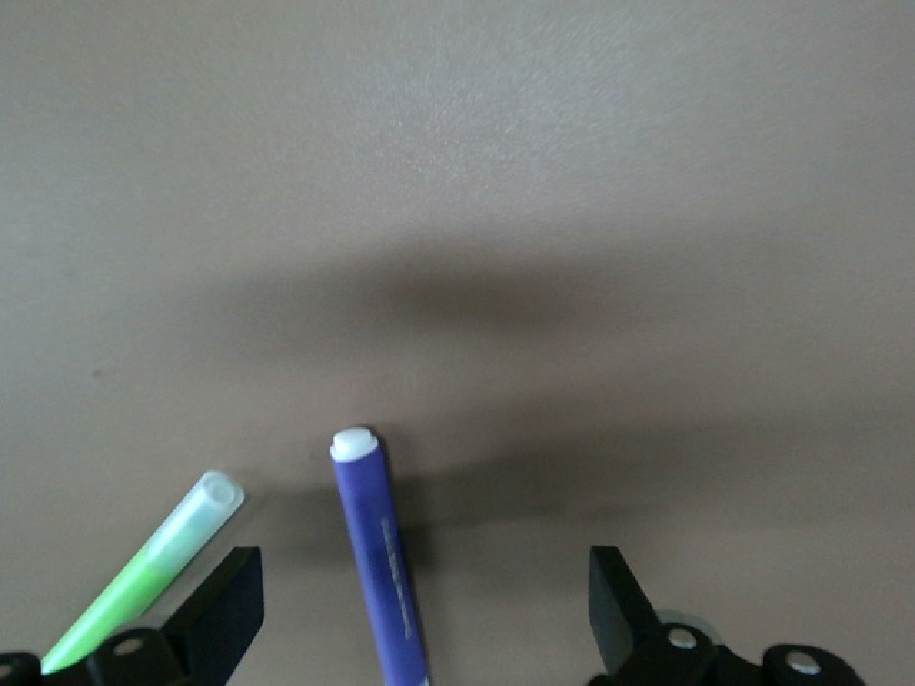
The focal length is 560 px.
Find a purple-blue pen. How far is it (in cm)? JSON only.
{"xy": [358, 453], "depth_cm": 17.2}
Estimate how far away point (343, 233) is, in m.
0.163
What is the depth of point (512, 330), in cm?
16.8
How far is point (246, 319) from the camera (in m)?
0.171
